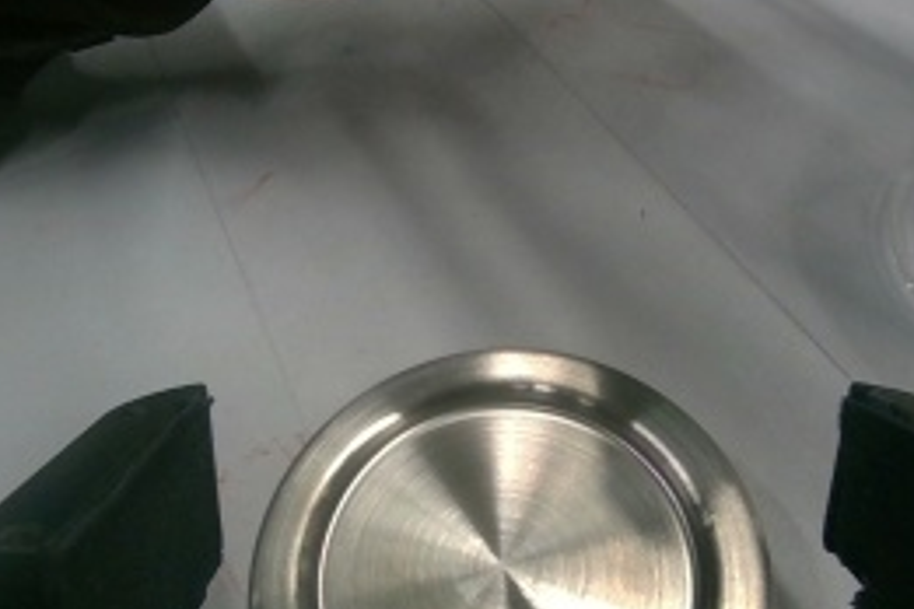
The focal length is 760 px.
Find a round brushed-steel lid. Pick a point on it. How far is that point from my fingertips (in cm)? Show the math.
Where the fingertips would meet: at (514, 425), depth ≈ 11.2 cm
Round brushed-steel lid: at (509, 600), depth ≈ 10.4 cm
Ahead = object depth − fingertip depth = 10.4 − 11.2 = -0.8 cm
Right of the fingertips ≈ -0.1 cm
Down from the fingertips ≈ 2.3 cm
Straight-line distance = √(ahead² + right² + down²) = √((-0.8)² + (-0.1)² + 2.3²) = 2.4 cm
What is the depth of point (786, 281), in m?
0.15
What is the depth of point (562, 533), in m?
0.11
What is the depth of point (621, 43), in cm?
19.9
